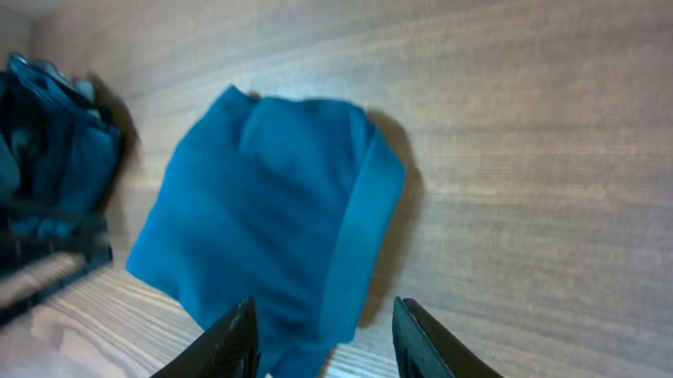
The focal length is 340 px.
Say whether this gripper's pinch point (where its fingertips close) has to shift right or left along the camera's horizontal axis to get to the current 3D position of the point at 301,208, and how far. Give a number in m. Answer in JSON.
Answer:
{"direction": "left", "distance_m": 0.027}

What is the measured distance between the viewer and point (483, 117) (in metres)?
0.253

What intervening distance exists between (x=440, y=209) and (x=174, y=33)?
437 millimetres

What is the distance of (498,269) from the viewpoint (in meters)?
0.237

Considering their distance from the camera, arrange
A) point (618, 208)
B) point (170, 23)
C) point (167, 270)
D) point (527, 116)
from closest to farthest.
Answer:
point (618, 208) < point (527, 116) < point (167, 270) < point (170, 23)

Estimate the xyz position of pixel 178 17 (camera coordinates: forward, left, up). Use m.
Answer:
(0.470, 0.215, 0.238)

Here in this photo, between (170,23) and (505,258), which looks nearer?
(505,258)

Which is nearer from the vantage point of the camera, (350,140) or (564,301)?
(564,301)

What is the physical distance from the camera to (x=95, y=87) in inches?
22.67

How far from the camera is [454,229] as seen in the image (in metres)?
0.255

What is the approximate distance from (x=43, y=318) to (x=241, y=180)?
0.563 meters

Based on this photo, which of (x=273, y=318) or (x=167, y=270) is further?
(x=167, y=270)

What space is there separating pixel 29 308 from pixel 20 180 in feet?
1.129

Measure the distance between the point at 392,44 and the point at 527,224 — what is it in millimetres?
183

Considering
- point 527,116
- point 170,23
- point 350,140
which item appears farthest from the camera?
point 170,23

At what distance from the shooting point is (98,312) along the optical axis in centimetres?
49.7

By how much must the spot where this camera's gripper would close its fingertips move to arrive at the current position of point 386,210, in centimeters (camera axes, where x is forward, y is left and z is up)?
(16.2, -4.0, 1.8)

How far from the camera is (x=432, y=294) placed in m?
0.258

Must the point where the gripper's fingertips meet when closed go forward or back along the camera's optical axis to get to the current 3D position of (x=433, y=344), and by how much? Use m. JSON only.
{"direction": "back", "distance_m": 0.029}

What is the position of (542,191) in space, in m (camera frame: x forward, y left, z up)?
(0.228, -0.141, -0.002)

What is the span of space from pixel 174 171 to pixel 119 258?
0.842ft

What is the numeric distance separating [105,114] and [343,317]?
1.576ft

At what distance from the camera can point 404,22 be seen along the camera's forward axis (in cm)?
29.4

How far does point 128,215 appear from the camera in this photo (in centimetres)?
48.1

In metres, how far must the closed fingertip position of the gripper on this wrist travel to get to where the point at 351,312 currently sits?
0.178

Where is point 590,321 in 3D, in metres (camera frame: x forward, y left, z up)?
(0.208, -0.158, -0.082)

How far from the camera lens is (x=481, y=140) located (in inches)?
9.92
